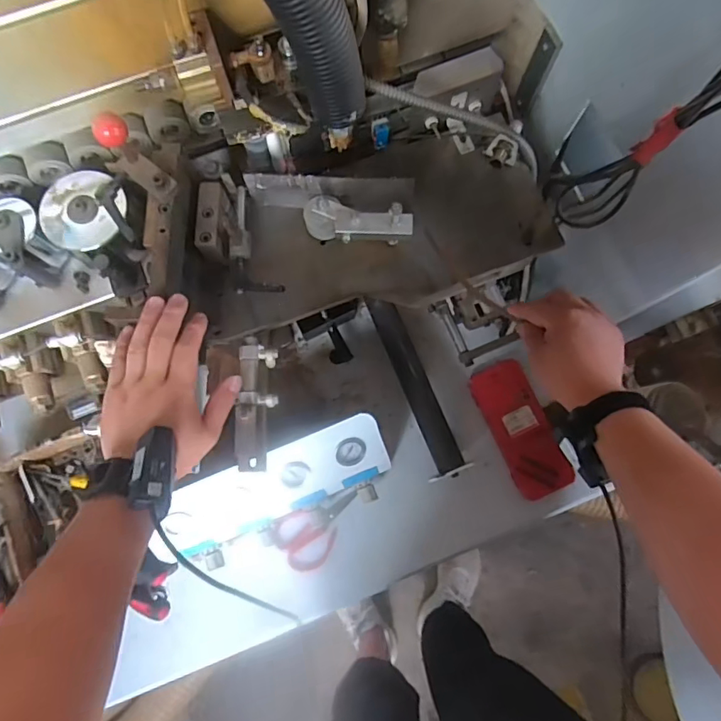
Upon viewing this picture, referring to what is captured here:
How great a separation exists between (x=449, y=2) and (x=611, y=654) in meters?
1.48

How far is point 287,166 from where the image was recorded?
66.4cm

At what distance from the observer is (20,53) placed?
47.2 centimetres

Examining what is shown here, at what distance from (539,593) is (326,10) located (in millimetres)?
1467

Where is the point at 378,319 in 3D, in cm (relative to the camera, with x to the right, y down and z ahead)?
(3.1, -7.1, 87.6)

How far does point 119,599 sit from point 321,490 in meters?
0.41

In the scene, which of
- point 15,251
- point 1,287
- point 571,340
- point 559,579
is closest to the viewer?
point 571,340

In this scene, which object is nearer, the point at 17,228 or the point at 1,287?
the point at 17,228

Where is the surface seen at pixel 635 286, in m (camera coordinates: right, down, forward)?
(0.354, -0.096, 0.644)

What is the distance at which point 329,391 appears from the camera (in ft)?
2.98

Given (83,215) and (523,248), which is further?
(523,248)

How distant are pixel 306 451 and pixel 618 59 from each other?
0.61 m

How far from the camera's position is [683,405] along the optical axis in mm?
623

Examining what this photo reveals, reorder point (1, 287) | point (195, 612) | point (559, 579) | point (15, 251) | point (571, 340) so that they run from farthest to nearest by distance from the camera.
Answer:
1. point (559, 579)
2. point (195, 612)
3. point (1, 287)
4. point (15, 251)
5. point (571, 340)

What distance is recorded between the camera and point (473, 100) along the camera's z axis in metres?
0.65

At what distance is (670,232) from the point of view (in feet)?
1.85

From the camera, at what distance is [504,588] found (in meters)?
1.43

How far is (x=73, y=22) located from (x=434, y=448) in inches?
27.74

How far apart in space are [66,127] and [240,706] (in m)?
1.40

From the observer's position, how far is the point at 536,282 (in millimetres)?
899

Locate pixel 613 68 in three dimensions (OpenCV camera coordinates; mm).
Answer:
(270, -311, 533)

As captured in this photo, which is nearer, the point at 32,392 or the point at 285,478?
the point at 32,392

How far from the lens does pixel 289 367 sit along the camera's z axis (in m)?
0.95
